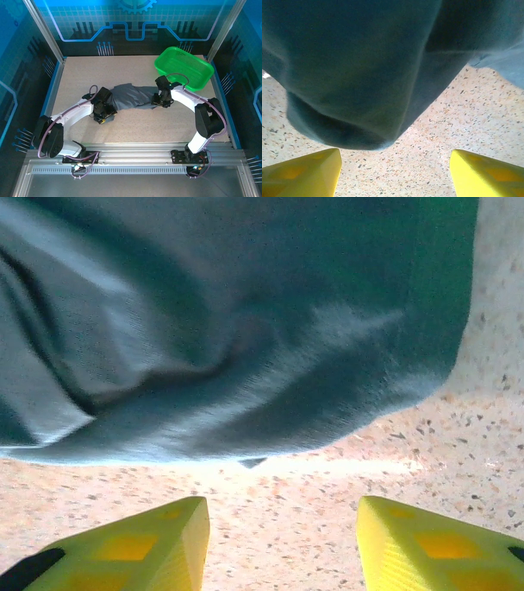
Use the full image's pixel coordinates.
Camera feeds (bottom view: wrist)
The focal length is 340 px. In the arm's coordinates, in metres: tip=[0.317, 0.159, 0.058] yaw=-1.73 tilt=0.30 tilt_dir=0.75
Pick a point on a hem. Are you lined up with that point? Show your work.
Hem: pixel (278, 440)
Going straight down, the gripper lands at: (308, 440)
Gap right in the image ≈ -0.008 m
Gap up in the image ≈ 0.007 m
Image right, in the arm's axes = (cos(yaw), sin(yaw)) = (cos(-1.73), sin(-1.73)) = (-0.159, -0.987)
Image up, in the arm's axes = (-sin(yaw), cos(yaw)) = (0.987, -0.159)
Move = gap right · image right + gap up · image up = -0.008 · (-0.159, -0.987) + 0.007 · (0.987, -0.159) = (0.008, 0.007) m
Target = tip + move = (0.317, 0.159) + (0.008, 0.007) = (0.325, 0.166) m
Length of the move = √(0.008² + 0.007²) = 0.011 m
Lined up (within 0.02 m)? 0.011 < 0.02, so yes
